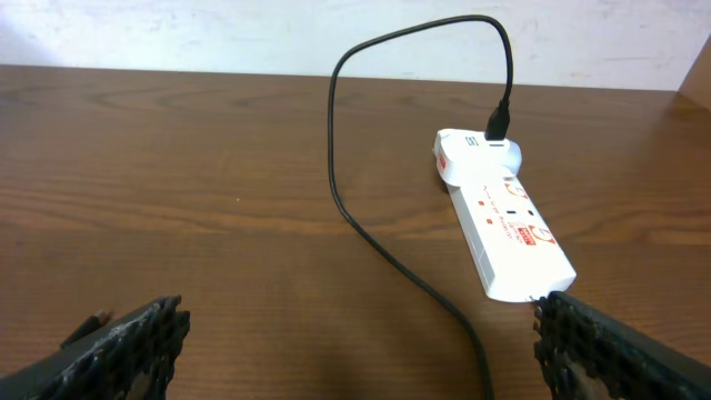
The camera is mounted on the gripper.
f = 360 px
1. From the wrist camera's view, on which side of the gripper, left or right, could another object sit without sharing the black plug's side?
Left.
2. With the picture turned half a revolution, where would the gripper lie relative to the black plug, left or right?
Right.
